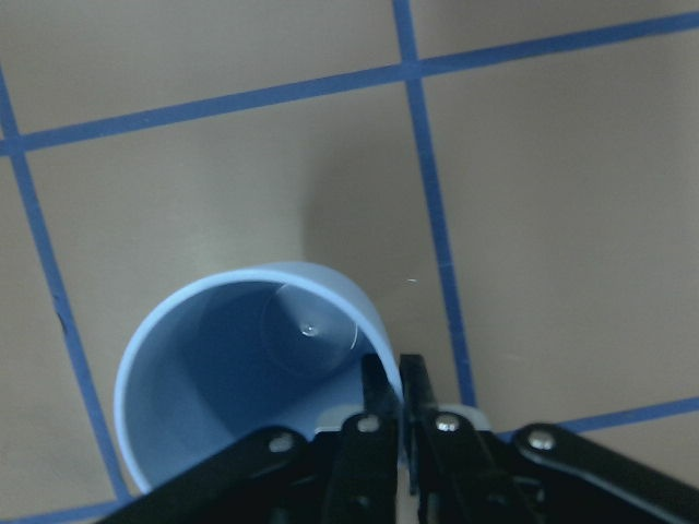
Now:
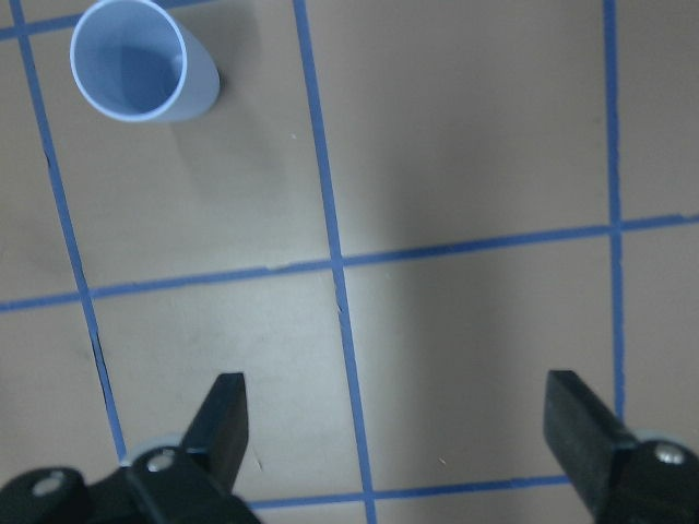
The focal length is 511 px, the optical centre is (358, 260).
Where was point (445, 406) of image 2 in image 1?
out of view
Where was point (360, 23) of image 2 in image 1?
[507, 132]
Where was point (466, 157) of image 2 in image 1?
[647, 302]
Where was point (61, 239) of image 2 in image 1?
[85, 431]
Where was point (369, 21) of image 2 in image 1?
[519, 128]
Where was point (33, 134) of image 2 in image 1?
[40, 294]
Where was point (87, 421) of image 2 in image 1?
out of view
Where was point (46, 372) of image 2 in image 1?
out of view
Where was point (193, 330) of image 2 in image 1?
out of view
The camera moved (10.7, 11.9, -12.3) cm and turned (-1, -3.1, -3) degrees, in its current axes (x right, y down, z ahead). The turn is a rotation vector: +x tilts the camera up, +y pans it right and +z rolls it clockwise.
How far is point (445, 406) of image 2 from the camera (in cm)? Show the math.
In image 1: out of view, so can't triangulate
Depth ≈ 48.7 cm
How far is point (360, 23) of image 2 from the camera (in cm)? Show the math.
In image 1: (507, 132)
Lens distortion: small
With the camera's turn undone = (507, 132) rotated by (1, 3.1, 3) degrees = (545, 129)
Parallax in x = 545 - 360 = 185 px
Pixels from centre = 545 - 358 = 187 px
Depth = (focal length × move right - pixels from centre × move ahead) / parallax = (511 × 10.7 - 187 × (-12.3)) / 185 = (5467.7 - (-2300.1)) / 185 = 7767.8 / 185 = 42.0 cm
